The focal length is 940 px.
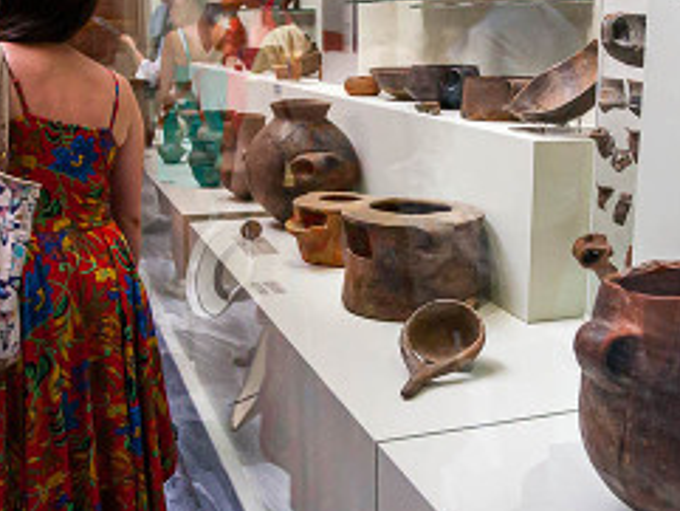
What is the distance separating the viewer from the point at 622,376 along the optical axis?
0.96 meters

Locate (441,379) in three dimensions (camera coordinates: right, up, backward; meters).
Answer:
(0.17, -0.21, -1.60)

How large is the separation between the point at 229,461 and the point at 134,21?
93.1 inches

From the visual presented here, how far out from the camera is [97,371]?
5.40ft

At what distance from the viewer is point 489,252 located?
6.56 feet

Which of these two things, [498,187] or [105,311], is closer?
[105,311]

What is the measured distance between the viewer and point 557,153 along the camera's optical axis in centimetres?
182

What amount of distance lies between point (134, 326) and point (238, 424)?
0.88m

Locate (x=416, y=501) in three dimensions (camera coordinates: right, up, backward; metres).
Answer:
(0.10, -0.32, -1.23)

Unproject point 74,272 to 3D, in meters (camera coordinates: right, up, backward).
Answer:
(-0.44, -0.03, -1.56)

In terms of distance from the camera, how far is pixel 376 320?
1.90 metres

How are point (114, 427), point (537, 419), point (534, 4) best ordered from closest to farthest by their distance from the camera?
point (537, 419) → point (114, 427) → point (534, 4)

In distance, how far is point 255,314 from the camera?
7.40 feet

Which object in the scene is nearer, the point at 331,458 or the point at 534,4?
the point at 331,458

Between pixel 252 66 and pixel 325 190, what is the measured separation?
1370 mm

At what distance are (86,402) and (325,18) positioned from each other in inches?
79.3

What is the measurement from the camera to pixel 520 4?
7.55 ft

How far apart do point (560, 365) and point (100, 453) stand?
0.84 m

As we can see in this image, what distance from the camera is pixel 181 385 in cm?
328

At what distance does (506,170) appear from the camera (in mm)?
1930

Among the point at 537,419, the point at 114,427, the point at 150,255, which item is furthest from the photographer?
the point at 150,255

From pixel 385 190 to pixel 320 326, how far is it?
0.59 metres
